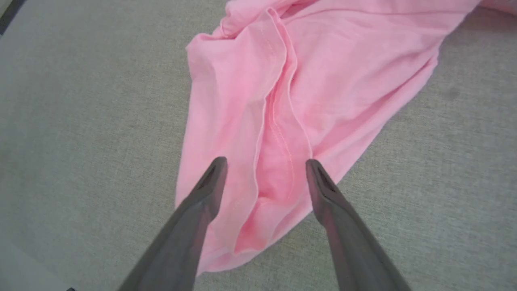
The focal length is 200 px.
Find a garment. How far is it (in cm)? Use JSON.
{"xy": [309, 68], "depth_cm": 12.7}
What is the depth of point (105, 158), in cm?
19.0
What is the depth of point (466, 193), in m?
0.120
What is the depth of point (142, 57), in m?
0.206
